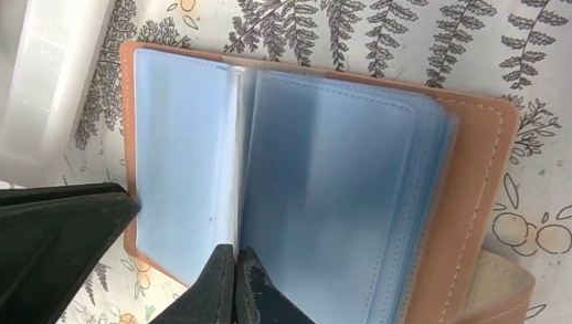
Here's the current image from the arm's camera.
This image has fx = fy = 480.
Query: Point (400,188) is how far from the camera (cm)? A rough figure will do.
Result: 14 cm or so.
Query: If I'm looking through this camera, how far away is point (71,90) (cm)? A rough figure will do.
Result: 20 cm, roughly.
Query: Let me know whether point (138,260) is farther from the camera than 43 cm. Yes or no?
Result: No
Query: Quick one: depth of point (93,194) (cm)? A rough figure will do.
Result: Close to 21 cm.
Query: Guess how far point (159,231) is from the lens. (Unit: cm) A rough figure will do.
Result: 21 cm or so.
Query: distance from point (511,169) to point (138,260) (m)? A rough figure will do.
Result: Around 0.18 m, point to point.
